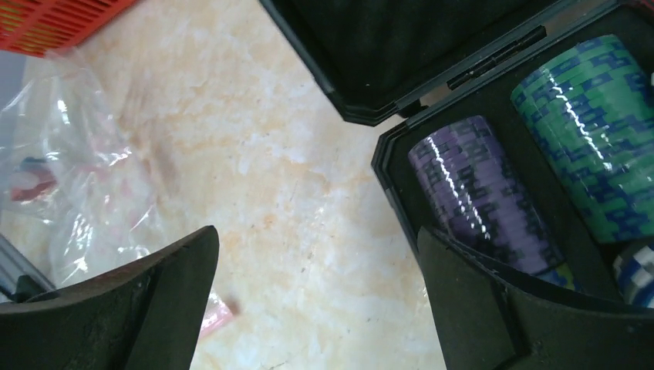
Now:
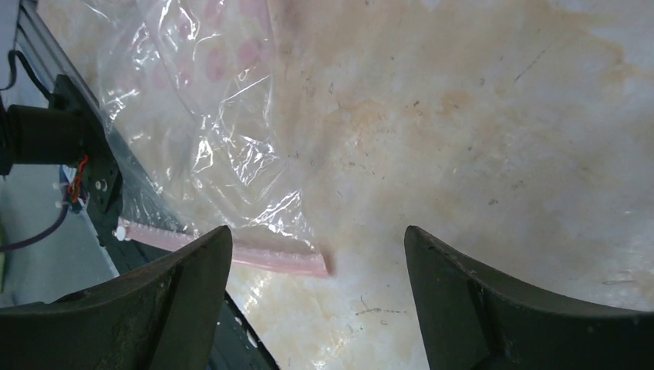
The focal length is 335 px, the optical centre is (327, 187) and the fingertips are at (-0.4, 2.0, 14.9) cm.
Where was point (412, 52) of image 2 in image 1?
[243, 198]
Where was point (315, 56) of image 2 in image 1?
[196, 213]
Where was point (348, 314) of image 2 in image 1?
out of view
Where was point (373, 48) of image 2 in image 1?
[224, 201]
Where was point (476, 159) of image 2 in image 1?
[288, 248]
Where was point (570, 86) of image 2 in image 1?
[312, 197]
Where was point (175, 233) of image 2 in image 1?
out of view
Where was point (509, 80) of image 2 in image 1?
[288, 201]
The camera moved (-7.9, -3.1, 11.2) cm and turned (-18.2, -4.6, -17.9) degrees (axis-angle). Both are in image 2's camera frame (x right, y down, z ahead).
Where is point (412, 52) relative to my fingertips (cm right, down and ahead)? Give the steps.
Same point in image 1: (243, 198)
Lens distortion: small
Corrected for the turn = (243, 198) rotated by (18.2, 4.6, 17.9) degrees = (285, 68)
Shift in x = 285 − 412 = -127 px
Pixels from centre = 285 − 327 = -42 px
Depth = (focal length × move right − pixels from centre × move ahead) ÷ shift = (335 × (-7.9) − (-42) × 11.2) ÷ (-127) = (-2646.5 − (-470.4)) ÷ (-127) = -2176.1 ÷ (-127) = 17.1 cm
Right of the camera = (x − centre x) × depth ÷ focal length = (412 − 327) × 17.1 ÷ 335 = 4.3 cm
Down from the camera = (y − centre y) × depth ÷ focal length = (52 − 187) × 17.1 ÷ 335 = -6.9 cm
From the fingertips = (right, down, depth) − fingertips = (4.3, -6.9, 17.1) − (-0.4, 2.0, 14.9) = (4.7, -8.9, 2.2) cm
Would the fingertips close on that exact spot? no
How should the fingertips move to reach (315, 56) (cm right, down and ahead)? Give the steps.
Same point in image 1: (196, 213)
Lens distortion: small
Corrected for the turn = (196, 213) rotated by (18.2, 4.6, 17.9) degrees = (236, 69)
Shift in x = 236 − 315 = -79 px
Pixels from centre = 236 − 327 = -91 px
Depth = (focal length × move right − pixels from centre × move ahead) ÷ shift = (335 × (-7.9) − (-91) × 11.2) ÷ (-79) = (-2646.5 − (-1019.2)) ÷ (-79) = -1627.3 ÷ (-79) = 20.6 cm
Right of the camera = (x − centre x) × depth ÷ focal length = (315 − 327) × 20.6 ÷ 335 = -0.7 cm
Down from the camera = (y − centre y) × depth ÷ focal length = (56 − 187) × 20.6 ÷ 335 = -8.1 cm
From the fingertips = (right, down, depth) − fingertips = (-0.7, -8.1, 20.6) − (-0.4, 2.0, 14.9) = (-0.3, -10.1, 5.7) cm
Would the fingertips close on that exact spot? no
